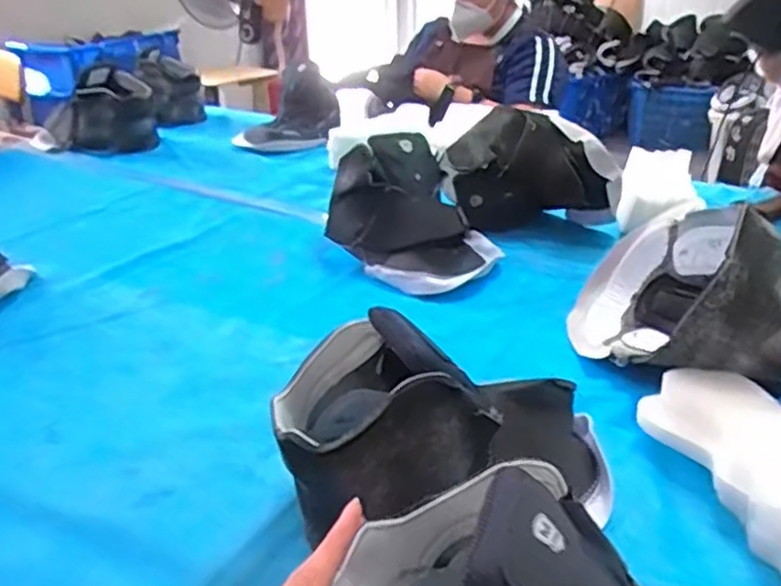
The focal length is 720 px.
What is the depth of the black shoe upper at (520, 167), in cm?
103.8
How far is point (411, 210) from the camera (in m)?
0.86
